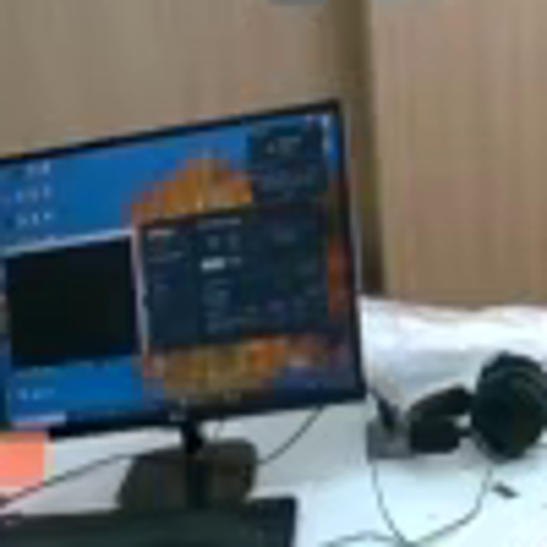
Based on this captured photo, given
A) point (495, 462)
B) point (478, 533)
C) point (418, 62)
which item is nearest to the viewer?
point (478, 533)

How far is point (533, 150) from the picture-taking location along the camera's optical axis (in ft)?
8.66

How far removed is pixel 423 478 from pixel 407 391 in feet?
0.49

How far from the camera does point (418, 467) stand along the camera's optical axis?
1065mm

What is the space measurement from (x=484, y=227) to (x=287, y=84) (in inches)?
31.24

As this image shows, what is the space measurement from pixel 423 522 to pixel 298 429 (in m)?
0.33

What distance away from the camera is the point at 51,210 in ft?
3.59

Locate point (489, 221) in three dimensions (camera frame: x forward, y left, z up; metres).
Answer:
(2.651, -0.755, 0.136)

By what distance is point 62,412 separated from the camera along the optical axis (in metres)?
1.09

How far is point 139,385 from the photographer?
108.6 centimetres

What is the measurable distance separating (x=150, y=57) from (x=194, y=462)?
1.76 m

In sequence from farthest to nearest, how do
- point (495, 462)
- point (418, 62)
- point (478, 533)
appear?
point (418, 62) > point (495, 462) > point (478, 533)

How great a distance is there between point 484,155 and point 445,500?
1801mm

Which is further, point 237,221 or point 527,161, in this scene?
point 527,161

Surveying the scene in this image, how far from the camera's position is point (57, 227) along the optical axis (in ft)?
3.59

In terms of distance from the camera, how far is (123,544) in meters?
0.94

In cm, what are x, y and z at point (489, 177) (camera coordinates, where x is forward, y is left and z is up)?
(263.3, -75.0, 25.0)

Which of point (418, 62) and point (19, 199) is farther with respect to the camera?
point (418, 62)

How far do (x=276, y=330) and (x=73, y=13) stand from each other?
6.140 feet

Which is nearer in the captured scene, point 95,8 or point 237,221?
point 237,221

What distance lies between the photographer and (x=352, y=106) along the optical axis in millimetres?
2742

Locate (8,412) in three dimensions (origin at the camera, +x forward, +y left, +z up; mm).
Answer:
(1099, 394, -156)

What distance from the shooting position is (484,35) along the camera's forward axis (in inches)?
101.77
